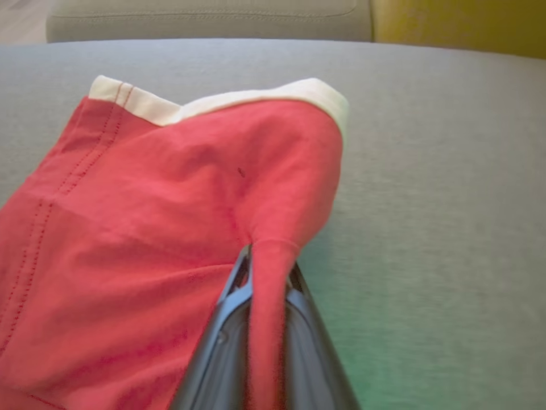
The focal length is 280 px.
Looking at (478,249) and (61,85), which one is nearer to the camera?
(478,249)

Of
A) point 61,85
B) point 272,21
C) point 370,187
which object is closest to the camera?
point 370,187

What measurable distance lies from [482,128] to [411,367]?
0.671 feet

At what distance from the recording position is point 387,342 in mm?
133

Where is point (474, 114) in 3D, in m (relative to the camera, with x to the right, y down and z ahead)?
(0.171, -0.076, 0.248)

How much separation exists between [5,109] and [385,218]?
13.94 inches

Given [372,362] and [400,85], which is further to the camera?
[400,85]

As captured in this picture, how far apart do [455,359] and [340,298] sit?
5.9cm

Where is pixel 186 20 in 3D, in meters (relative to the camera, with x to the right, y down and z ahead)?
(-0.136, -0.289, 0.455)

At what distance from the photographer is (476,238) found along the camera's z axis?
170 millimetres

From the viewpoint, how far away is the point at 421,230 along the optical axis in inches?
6.75

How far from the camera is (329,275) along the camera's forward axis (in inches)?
6.03

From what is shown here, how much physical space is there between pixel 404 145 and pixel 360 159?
0.040m

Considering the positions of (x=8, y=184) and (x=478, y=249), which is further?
(x=8, y=184)

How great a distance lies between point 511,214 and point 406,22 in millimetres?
339

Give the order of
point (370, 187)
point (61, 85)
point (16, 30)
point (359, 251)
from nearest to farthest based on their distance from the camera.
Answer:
point (359, 251)
point (370, 187)
point (61, 85)
point (16, 30)

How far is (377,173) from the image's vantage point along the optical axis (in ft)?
0.658

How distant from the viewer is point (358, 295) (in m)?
0.147

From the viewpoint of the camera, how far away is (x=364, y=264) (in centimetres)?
15.7

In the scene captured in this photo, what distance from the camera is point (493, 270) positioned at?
15.7cm

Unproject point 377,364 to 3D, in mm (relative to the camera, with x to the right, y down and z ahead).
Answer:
(49, 75, 127)

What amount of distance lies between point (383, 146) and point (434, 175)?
4.2 cm

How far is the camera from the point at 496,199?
0.189 metres
